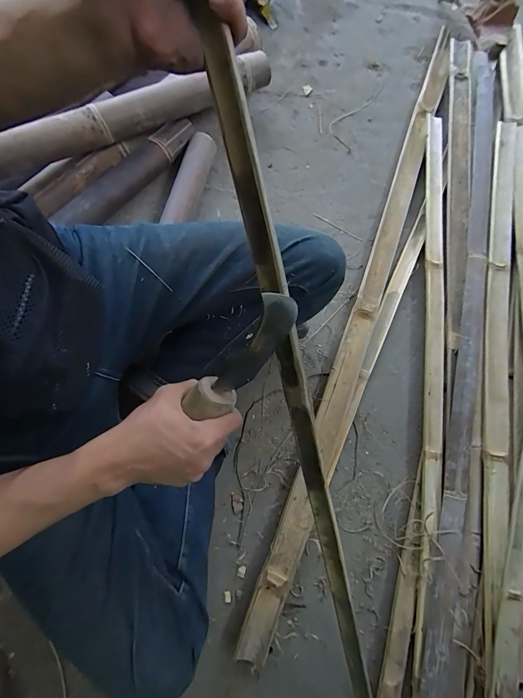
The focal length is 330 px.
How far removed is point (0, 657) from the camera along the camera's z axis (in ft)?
1.745

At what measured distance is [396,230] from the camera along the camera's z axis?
743 mm

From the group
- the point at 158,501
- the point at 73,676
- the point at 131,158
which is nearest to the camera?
the point at 158,501

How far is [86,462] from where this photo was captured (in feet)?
1.009

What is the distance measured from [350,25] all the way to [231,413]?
1.103 metres

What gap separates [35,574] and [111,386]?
243 millimetres

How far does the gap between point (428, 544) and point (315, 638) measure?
26.0cm

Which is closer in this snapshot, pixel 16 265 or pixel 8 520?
pixel 8 520

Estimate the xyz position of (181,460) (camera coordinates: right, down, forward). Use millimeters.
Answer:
(-78, 109, 320)

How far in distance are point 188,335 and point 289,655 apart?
0.590 meters

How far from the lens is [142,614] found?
1.304ft

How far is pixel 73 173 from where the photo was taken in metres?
0.666

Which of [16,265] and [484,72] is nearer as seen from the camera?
[16,265]

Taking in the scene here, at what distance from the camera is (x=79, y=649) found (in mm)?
393

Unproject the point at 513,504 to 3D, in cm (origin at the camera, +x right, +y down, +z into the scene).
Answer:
(46.2, 28.4, 60.2)

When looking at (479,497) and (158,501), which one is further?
(479,497)

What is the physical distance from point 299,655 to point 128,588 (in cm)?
38.3

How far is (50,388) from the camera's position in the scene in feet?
1.150

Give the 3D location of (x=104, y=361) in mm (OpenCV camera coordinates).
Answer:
(-204, 17, 428)

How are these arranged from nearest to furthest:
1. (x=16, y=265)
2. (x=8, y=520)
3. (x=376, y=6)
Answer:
1. (x=8, y=520)
2. (x=16, y=265)
3. (x=376, y=6)

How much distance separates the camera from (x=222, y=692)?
56.6 centimetres

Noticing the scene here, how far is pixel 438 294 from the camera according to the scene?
70.0 cm

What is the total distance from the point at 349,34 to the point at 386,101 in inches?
9.21
